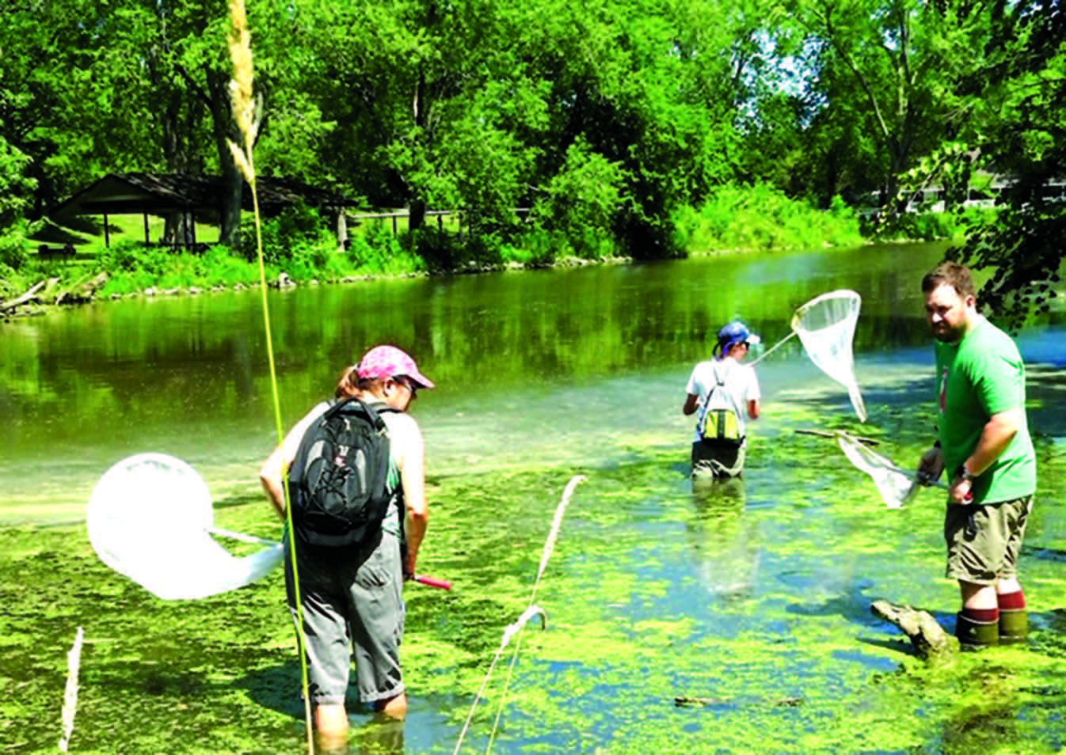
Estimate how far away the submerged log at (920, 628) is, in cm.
615.6
